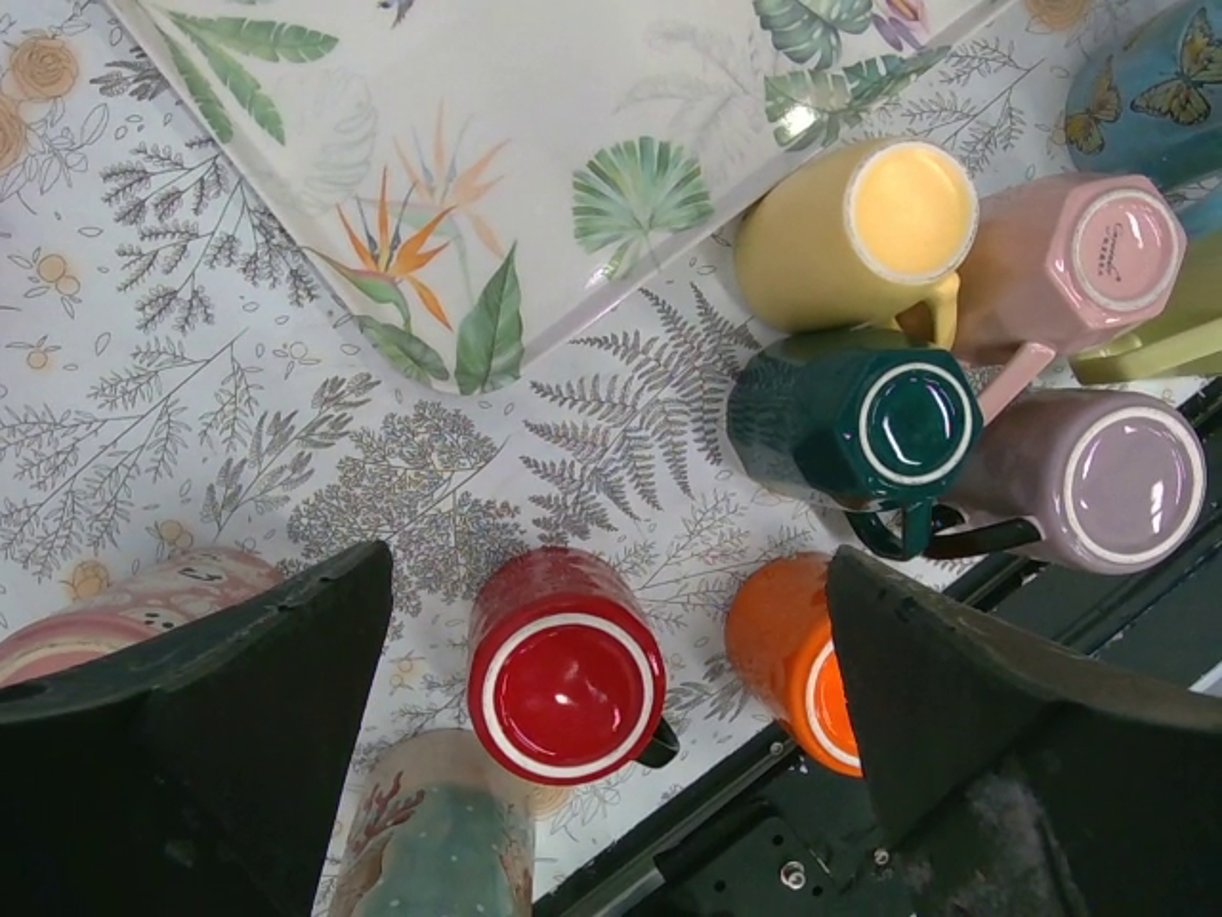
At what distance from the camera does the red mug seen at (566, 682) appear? Its depth is about 30 cm.
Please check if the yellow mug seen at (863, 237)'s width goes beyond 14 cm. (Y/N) N
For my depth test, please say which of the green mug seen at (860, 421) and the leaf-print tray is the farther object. The leaf-print tray lies farther out.
